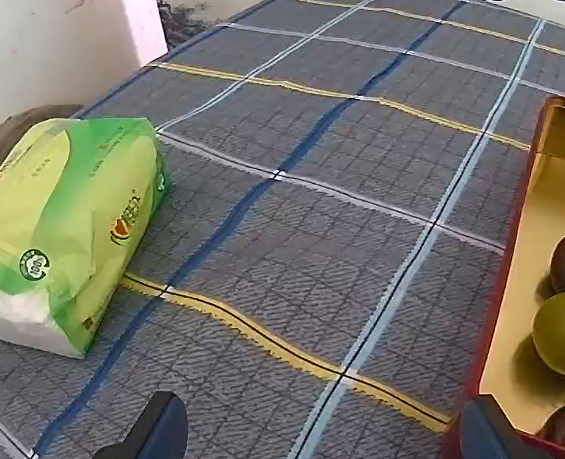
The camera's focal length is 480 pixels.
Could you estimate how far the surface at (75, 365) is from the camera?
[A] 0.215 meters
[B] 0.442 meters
[A]
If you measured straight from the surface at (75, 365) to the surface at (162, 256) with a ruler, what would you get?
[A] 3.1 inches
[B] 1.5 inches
[A]
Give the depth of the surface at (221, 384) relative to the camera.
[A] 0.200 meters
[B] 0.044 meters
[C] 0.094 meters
[A]
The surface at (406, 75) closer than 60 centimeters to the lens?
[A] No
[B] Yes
[B]
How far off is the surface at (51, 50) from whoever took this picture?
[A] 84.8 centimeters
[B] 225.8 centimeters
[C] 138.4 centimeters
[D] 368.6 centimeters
[A]
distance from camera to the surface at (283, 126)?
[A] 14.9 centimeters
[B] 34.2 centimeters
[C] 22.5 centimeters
[B]
